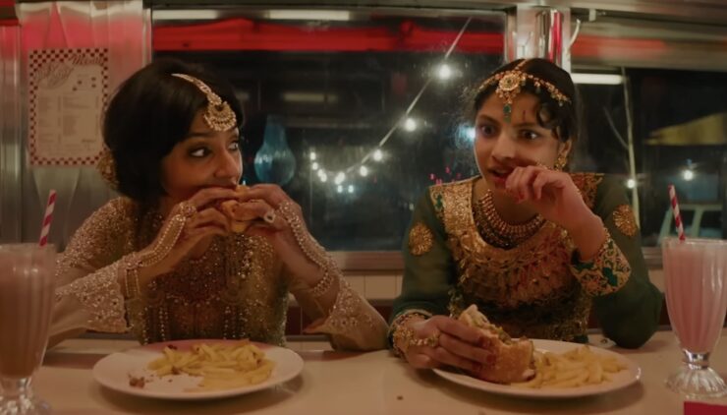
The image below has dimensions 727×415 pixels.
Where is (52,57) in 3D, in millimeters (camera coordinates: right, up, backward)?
(-1503, 724, -3031)

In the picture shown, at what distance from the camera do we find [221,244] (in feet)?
5.62

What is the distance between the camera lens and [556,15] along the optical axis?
3.06 metres

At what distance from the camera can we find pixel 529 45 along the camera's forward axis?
311 centimetres

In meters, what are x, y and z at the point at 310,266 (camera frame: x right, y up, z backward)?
(-0.13, -0.14, -1.53)

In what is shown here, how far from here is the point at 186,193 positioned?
1.65 meters

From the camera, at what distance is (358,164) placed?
129 inches

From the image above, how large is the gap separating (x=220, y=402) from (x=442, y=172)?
2.40 meters

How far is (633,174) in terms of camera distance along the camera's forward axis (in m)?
3.52

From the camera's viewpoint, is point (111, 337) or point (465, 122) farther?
point (111, 337)

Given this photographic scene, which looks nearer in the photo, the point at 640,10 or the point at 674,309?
the point at 674,309

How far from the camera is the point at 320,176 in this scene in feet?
10.7

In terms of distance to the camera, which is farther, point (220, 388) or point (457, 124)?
point (457, 124)

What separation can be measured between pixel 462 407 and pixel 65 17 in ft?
9.37

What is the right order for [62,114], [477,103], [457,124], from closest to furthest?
[477,103] < [457,124] < [62,114]

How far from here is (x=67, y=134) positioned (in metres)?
3.03

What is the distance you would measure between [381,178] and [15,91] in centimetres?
184

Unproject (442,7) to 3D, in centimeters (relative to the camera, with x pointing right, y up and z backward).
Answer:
(40, 101, -318)

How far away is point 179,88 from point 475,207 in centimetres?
87

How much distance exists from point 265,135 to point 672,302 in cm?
237

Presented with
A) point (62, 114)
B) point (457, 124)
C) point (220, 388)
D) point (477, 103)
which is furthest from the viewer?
point (62, 114)

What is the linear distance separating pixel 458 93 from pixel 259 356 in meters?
2.32

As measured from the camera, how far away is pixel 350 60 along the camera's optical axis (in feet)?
10.7
